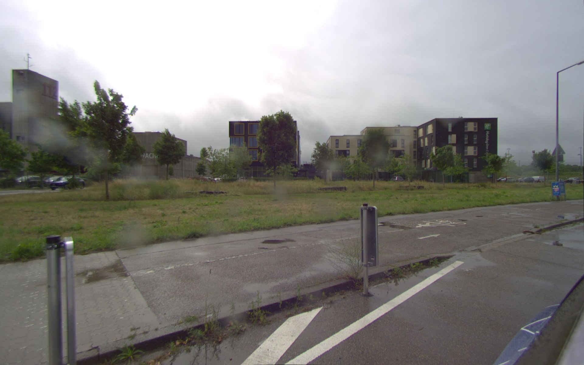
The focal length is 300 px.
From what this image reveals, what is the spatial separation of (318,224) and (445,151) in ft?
114

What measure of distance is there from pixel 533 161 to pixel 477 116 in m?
32.2

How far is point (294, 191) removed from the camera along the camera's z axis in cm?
2718

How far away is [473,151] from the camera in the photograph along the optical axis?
254 ft

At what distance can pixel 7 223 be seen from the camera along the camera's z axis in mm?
8961

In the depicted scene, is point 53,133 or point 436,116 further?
point 436,116

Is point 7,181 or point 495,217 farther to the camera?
point 7,181

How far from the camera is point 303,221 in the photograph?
9009 mm

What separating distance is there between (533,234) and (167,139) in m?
52.4

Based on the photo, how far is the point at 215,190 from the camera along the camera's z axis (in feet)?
76.5

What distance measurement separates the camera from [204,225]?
7985 mm

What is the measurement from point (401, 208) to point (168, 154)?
46168 millimetres

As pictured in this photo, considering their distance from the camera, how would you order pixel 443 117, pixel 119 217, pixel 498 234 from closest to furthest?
pixel 498 234 < pixel 119 217 < pixel 443 117

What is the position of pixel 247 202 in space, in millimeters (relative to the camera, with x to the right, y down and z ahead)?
(-2107, 1187, 15779)

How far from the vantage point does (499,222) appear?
9583 millimetres

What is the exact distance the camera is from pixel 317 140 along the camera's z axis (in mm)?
46792

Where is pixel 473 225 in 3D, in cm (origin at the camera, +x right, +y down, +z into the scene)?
(541, 131, 879)

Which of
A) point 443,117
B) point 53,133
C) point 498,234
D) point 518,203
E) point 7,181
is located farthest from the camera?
point 443,117

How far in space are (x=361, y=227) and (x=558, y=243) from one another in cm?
433

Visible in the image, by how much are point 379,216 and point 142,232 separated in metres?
7.40

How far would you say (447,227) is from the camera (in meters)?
8.36

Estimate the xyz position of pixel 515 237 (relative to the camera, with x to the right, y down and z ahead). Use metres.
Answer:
(5.66, 1.39, 7.50)

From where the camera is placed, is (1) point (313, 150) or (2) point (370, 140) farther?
(1) point (313, 150)
